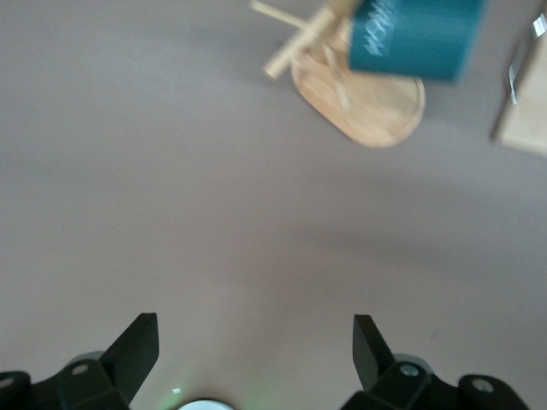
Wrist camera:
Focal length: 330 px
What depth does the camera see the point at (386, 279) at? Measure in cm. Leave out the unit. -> 59.3
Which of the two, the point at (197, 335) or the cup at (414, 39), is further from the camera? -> point at (197, 335)
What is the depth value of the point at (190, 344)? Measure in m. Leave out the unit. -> 0.643
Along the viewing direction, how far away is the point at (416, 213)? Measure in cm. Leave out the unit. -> 56.0
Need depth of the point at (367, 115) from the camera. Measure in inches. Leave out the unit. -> 20.3
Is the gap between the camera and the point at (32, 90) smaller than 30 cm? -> nope
